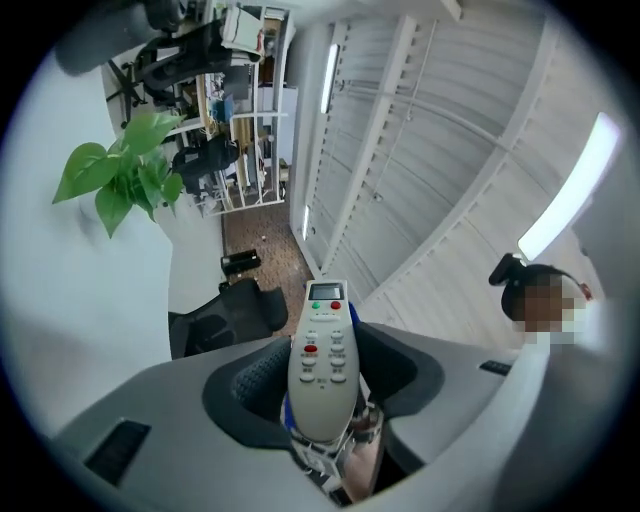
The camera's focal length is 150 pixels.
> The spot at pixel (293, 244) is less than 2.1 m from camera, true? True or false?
False
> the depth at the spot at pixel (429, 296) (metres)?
1.77 m
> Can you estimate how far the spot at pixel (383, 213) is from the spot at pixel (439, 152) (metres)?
1.15 m
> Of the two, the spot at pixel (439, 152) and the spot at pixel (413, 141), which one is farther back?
The spot at pixel (413, 141)
